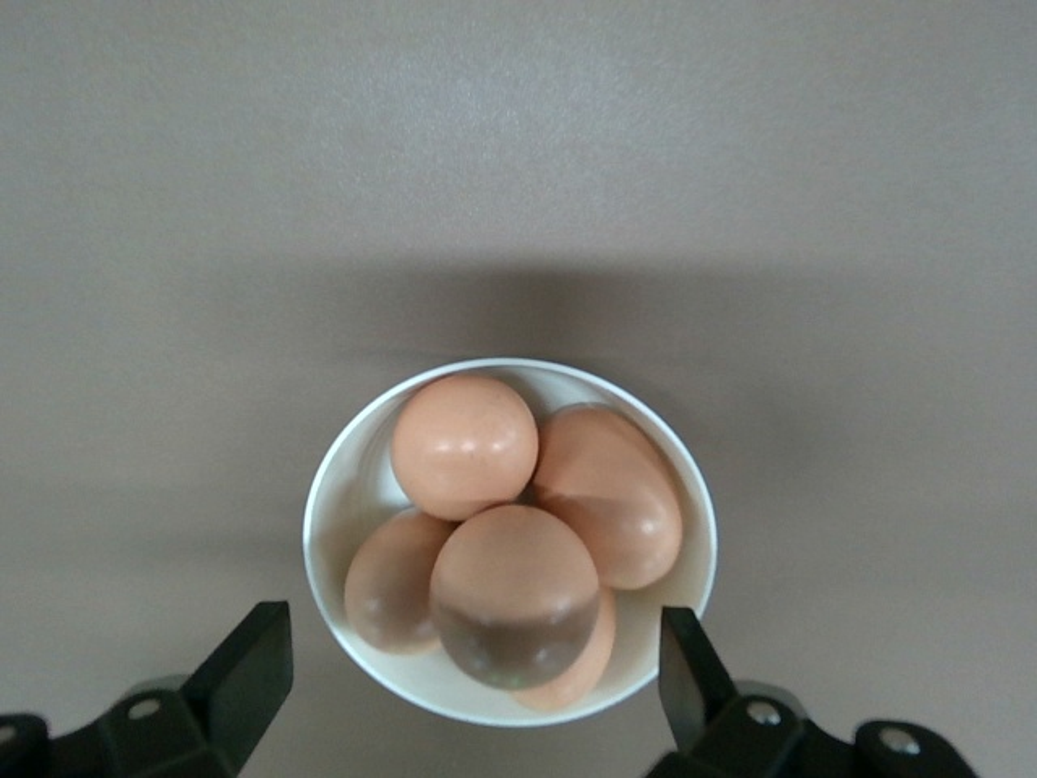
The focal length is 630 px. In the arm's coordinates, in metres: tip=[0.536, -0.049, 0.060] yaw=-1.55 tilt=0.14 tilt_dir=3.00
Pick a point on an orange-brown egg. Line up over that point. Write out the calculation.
Orange-brown egg: at (391, 568)
Spot straight below the gripper: (481, 619)
Offset right in the picture: about -0.030 m
Offset up in the picture: about -0.001 m
Picture right, in the arm's axes = (cos(yaw), sin(yaw)) = (cos(-1.55), sin(-1.55)) = (0.021, -1.000)
Picture up, in the arm's axes = (-sin(yaw), cos(yaw)) = (1.000, 0.021)
Move = offset right * picture right + offset up * picture up = -0.030 * (0.021, -1.000) + (-0.001) * (1.000, 0.021) = (-0.002, 0.030) m
Target = tip + move = (0.536, -0.049) + (-0.002, 0.030) = (0.534, -0.019) m
Distance to move = sqrt((-0.002)^2 + 0.030^2) = 0.030 m
Already lined up (within 0.02 m)? 0.030 >= 0.02, so no
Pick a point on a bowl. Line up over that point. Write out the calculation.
Bowl: at (354, 493)
Spot straight below the gripper: (481, 619)
Offset right in the picture: about -0.047 m
Offset up in the picture: about 0.013 m
Picture right, in the arm's axes = (cos(yaw), sin(yaw)) = (cos(-1.55), sin(-1.55)) = (0.021, -1.000)
Picture up, in the arm's axes = (-sin(yaw), cos(yaw)) = (1.000, 0.021)
Move = offset right * picture right + offset up * picture up = -0.047 * (0.021, -1.000) + 0.013 * (1.000, 0.021) = (0.012, 0.047) m
Target = tip + move = (0.536, -0.049) + (0.012, 0.047) = (0.548, -0.002) m
Distance to move = sqrt(0.012^2 + 0.047^2) = 0.049 m
Already lined up (within 0.02 m)? 0.049 >= 0.02, so no
